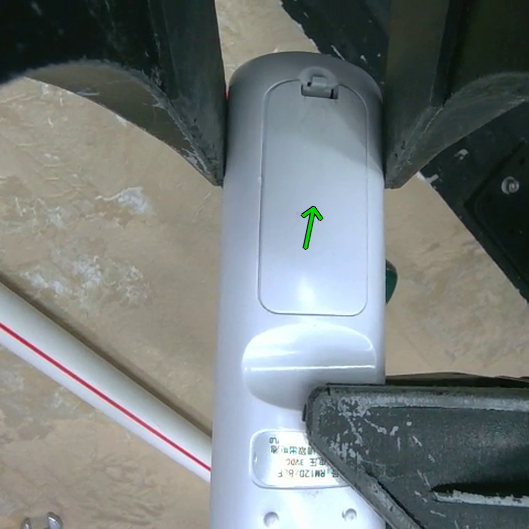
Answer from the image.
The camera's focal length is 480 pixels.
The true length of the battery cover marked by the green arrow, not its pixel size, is 5.5 centimeters.
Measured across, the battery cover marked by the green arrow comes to 2.6 centimeters.
